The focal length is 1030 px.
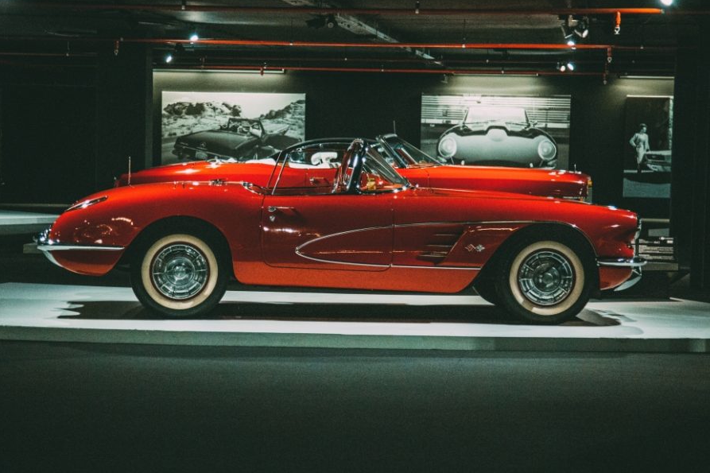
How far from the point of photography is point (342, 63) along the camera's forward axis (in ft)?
88.6

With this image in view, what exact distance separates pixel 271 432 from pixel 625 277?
4.56 metres

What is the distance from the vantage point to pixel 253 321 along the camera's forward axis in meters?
8.96

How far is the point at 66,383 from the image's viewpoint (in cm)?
670

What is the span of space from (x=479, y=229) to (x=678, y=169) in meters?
13.2

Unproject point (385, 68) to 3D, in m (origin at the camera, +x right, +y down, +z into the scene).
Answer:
(0.81, -4.48, 27.30)

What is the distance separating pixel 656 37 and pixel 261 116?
1126cm

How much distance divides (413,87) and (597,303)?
1849 cm

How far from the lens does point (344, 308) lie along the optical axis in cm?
998

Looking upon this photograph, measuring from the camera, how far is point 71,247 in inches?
352

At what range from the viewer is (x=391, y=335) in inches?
325

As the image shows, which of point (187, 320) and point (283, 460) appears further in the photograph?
point (187, 320)

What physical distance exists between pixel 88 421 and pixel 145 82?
57.8ft

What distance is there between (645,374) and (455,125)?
21327 millimetres

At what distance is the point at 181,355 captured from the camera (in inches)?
306

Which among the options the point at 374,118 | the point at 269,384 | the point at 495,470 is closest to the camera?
the point at 495,470

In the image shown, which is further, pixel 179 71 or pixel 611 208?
pixel 179 71

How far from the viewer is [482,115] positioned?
28133 mm

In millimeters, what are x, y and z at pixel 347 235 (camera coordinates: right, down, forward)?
(-62, -7, 8899)

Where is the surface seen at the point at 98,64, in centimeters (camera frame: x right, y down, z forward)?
(-566, -380, 2255)

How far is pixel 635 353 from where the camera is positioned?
8240 millimetres

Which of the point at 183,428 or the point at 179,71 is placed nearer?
the point at 183,428

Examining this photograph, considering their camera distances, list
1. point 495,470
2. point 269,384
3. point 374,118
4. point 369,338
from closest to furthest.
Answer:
1. point 495,470
2. point 269,384
3. point 369,338
4. point 374,118
